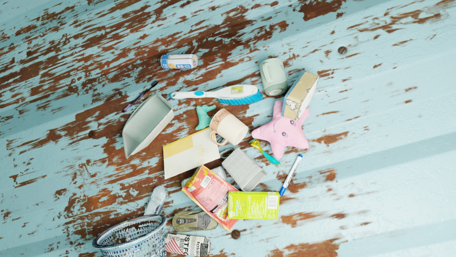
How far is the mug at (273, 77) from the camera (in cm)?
109.4
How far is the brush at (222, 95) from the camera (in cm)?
113.8
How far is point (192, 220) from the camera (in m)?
1.06
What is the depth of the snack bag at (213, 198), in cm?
103.8
